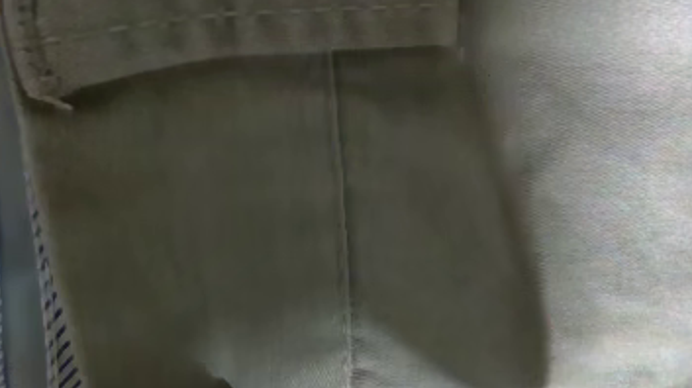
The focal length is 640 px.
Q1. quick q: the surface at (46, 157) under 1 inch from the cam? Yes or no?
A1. no

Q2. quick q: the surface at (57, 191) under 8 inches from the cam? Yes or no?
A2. yes

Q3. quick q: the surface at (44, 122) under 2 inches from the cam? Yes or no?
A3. no

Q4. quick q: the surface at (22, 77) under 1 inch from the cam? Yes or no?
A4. no

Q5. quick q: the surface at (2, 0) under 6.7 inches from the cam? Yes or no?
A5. yes

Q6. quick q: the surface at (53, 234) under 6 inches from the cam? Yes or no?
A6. yes

